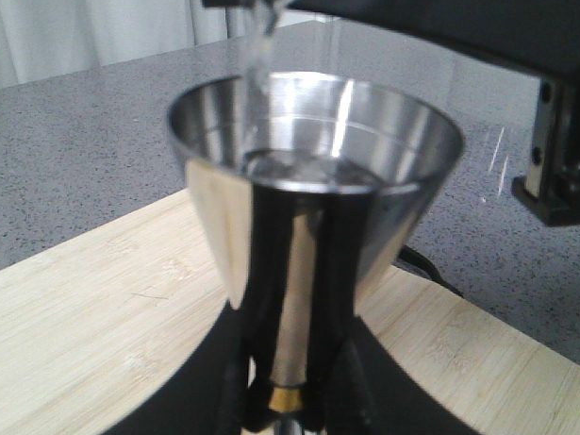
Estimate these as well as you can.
> What is the depth value of the jigger at (313, 170)?
0.103 m.
> Depth-wise, the spot at (128, 53) or the spot at (79, 292): which comes first?
The spot at (79, 292), by the look of it.
> please estimate depth for the spot at (104, 249)
About 0.285 m.
> Could you estimate how far the spot at (44, 201) is from the camera?
It's about 0.350 m away.
